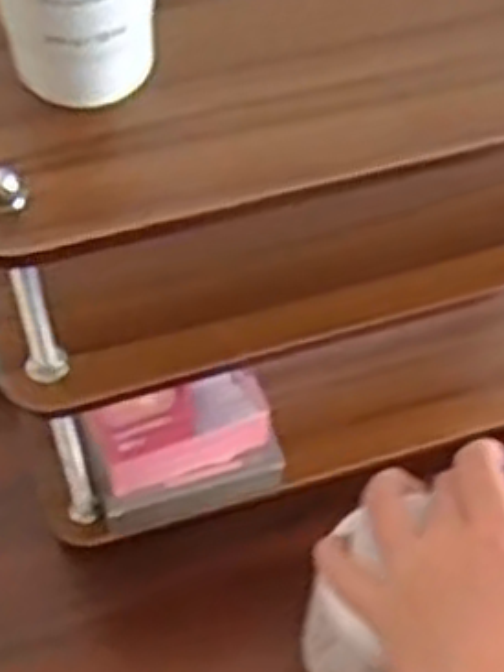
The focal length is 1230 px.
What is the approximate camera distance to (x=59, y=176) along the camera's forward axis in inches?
16.00

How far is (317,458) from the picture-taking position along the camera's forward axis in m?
0.65

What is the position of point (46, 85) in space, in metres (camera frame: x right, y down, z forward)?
(-0.066, -0.081, 0.410)

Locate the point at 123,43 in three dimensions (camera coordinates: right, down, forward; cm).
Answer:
(-4.0, -9.1, 39.4)

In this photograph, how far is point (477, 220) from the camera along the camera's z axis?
0.54 m

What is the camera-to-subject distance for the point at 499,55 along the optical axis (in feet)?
1.42

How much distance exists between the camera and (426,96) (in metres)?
0.42

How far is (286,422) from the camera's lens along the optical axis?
2.168ft

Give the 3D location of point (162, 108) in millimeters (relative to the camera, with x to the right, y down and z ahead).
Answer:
(-30, -76, 422)

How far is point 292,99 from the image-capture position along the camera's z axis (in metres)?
0.42

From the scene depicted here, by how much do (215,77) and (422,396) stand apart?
0.29 meters

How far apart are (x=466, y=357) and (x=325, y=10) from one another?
28.7cm

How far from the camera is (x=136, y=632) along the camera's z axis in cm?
65.0

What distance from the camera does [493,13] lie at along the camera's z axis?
0.44 meters

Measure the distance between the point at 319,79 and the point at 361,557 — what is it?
0.19 metres

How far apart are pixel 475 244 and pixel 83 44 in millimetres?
216
